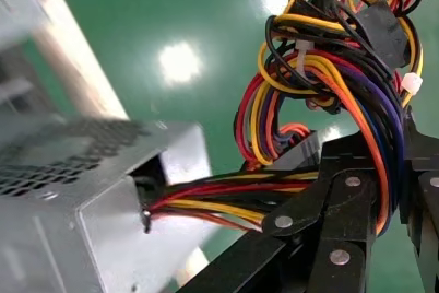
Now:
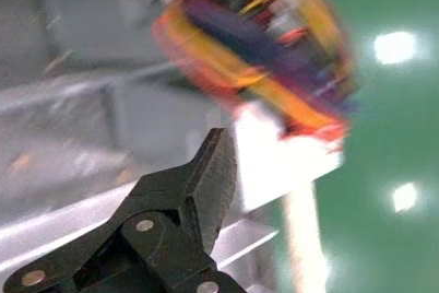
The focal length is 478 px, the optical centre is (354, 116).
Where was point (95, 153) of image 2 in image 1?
out of view
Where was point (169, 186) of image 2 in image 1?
on the gripper
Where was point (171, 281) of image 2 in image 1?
on the gripper
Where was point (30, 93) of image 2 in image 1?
out of view
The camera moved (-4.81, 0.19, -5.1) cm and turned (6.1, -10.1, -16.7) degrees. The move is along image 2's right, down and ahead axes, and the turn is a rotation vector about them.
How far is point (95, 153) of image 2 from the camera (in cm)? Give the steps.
Match in image 1: out of view, so can't triangulate
Estimated depth ≈ 33.0 cm
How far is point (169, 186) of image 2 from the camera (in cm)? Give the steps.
Match in image 1: it moves with the camera, so can't triangulate
Estimated depth ≈ 11.4 cm
